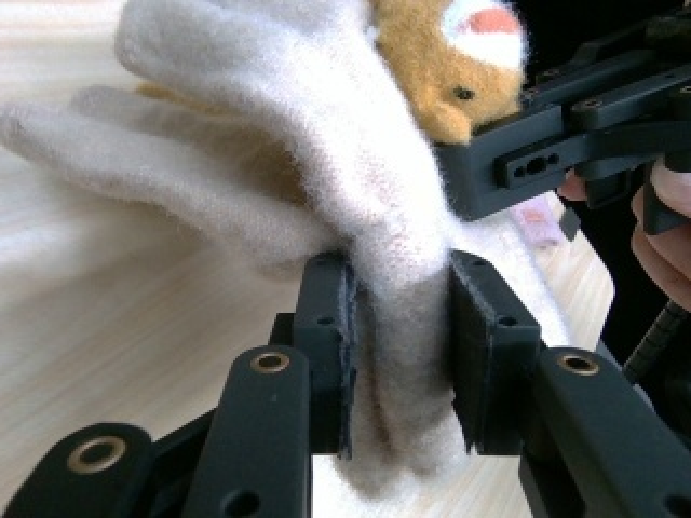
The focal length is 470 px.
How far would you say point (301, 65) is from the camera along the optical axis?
0.306 ft

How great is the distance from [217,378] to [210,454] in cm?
15.0

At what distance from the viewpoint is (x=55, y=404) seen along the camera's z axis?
15.8 centimetres

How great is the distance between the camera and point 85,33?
22.2 cm

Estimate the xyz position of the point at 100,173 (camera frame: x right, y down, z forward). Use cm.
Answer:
(-6.3, -2.2, 12.0)

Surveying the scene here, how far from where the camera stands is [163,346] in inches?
7.32

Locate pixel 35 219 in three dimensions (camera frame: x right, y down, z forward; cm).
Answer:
(-11.6, -1.5, 17.7)

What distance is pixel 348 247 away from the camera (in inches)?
3.83

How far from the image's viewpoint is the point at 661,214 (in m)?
0.157

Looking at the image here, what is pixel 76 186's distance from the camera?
19.1cm

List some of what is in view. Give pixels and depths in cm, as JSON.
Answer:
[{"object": "cream glove", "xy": [329, 152], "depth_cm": 9.1}]

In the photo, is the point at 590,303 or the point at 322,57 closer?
the point at 322,57

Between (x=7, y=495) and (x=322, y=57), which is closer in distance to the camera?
(x=322, y=57)

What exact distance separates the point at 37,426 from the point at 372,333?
0.412 ft

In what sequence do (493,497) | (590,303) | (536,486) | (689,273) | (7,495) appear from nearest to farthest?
(536,486) < (7,495) < (689,273) < (493,497) < (590,303)

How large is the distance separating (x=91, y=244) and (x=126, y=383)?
0.056 metres

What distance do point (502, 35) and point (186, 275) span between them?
0.506 feet

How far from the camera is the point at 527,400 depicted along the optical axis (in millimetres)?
73
